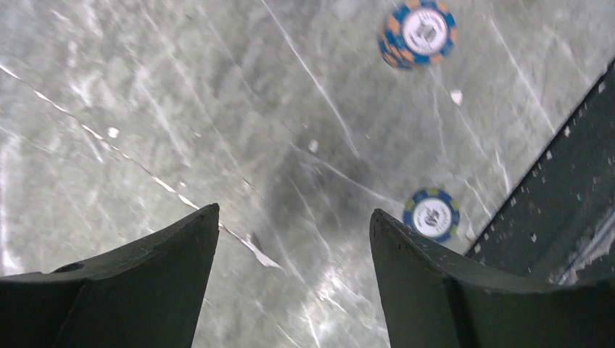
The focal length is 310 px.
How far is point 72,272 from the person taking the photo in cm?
7.1

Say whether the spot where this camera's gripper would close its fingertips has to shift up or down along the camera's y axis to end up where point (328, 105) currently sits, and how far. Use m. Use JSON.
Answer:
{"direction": "up", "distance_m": 0.067}

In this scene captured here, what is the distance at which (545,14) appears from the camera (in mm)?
217

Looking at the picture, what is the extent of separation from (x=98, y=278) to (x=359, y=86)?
19.3 centimetres

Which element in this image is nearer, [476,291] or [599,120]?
[476,291]

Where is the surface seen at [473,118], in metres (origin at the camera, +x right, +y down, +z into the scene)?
(0.118, -0.041, 0.220)

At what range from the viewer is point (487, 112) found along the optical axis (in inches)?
8.66

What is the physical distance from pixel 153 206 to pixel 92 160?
54 mm

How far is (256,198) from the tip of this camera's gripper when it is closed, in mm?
80

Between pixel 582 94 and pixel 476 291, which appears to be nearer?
pixel 476 291

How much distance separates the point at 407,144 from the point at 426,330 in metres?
0.160

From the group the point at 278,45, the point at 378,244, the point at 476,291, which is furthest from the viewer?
the point at 278,45

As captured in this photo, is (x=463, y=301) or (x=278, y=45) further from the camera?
(x=278, y=45)

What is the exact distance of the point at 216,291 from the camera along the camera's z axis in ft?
0.742

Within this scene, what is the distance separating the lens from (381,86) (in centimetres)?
21.9

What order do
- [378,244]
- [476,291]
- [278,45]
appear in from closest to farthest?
1. [476,291]
2. [378,244]
3. [278,45]

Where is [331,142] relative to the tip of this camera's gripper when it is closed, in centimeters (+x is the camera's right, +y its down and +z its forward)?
(2.3, -4.1, 7.2)

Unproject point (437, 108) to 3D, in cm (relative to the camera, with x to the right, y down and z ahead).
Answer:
(9.2, -4.8, 22.0)

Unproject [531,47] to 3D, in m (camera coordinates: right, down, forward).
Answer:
(0.159, -0.090, 0.218)

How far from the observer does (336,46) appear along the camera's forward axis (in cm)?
21.8

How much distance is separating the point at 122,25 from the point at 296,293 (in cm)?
22.7

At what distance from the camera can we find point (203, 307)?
22.7 cm

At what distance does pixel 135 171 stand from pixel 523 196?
278 millimetres

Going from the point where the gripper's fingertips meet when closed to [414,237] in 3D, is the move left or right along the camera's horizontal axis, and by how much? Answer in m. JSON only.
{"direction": "right", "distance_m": 0.042}

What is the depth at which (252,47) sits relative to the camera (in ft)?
0.716

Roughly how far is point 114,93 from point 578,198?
338 millimetres

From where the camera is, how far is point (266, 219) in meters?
0.224
